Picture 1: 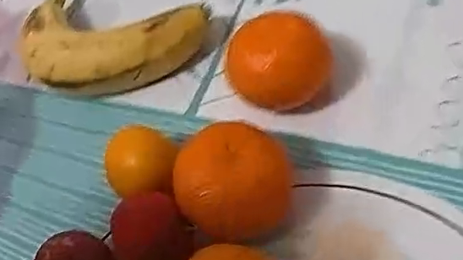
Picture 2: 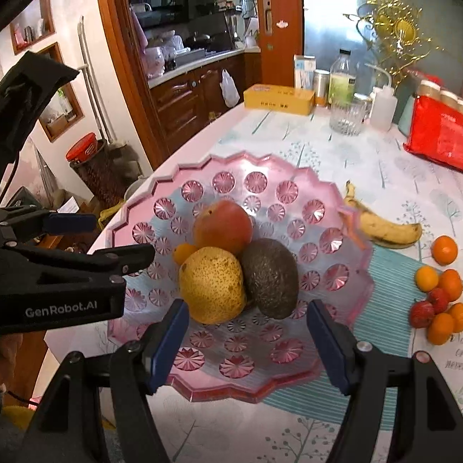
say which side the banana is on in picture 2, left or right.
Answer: Right.
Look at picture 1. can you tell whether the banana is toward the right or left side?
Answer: Left.
